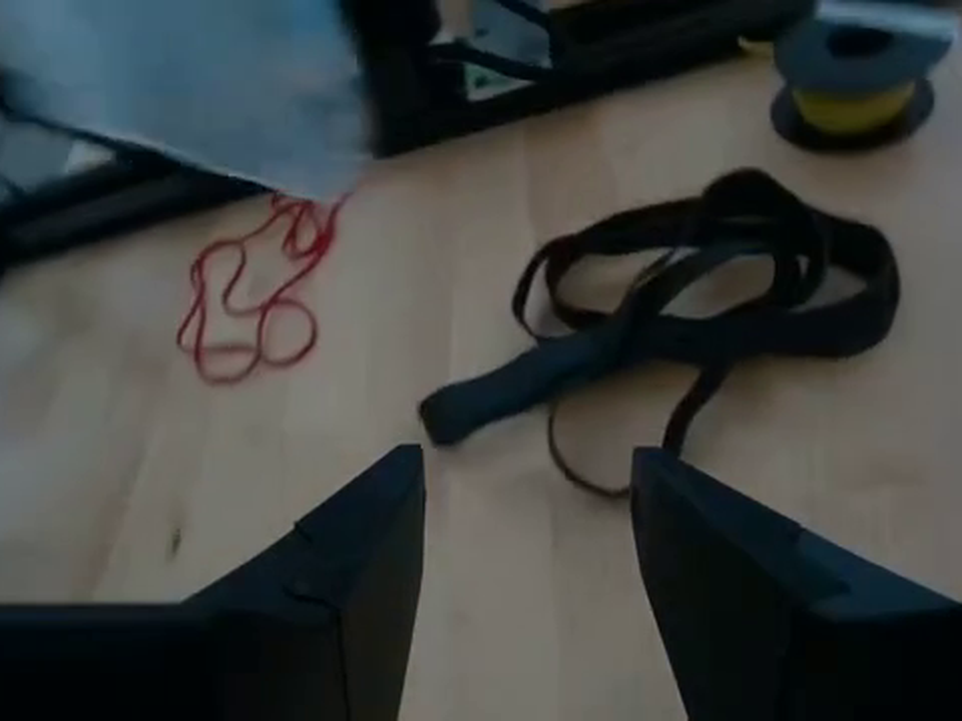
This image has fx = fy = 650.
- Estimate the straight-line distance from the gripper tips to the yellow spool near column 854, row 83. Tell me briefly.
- Approximately 27.3 centimeters.
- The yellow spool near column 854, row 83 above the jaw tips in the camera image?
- Yes.
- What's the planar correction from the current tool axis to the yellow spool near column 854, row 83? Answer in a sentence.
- It's 16.1 centimeters right and 7.1 centimeters up in the gripper's frame.
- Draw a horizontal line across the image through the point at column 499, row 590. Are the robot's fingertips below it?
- No.
